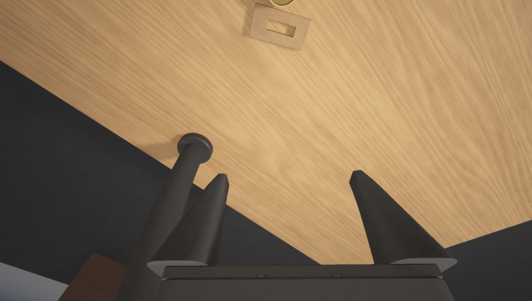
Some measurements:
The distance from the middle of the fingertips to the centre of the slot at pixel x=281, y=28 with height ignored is 0.05 meters.
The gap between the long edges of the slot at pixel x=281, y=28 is 0.02 meters.
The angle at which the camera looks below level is 54 degrees.
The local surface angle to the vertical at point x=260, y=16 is 90 degrees.
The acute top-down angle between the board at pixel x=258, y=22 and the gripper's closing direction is 17 degrees.
